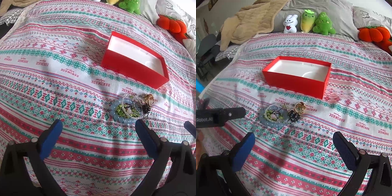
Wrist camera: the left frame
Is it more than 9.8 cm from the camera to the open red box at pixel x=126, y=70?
Yes

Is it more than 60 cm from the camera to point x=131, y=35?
No

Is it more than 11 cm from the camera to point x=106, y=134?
Yes

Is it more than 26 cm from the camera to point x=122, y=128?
No

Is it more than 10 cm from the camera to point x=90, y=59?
Yes

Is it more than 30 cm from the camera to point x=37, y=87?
No

